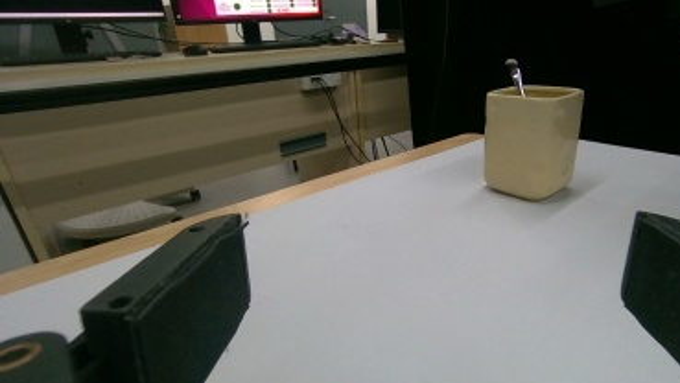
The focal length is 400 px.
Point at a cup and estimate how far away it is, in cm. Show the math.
Location: (533, 140)
Endpoints: (484, 139), (576, 145)
Size in the image = √((576 − 484)² + (145 − 139)²) = 92 px
Physical size ≈ 9.7 cm
Depth = focal length × physical size ÷ size in the image = 400 × 9.7 ÷ 92 = 42.2 cm
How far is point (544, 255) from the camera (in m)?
0.330
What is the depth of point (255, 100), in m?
1.438
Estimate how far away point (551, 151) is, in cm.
40.1
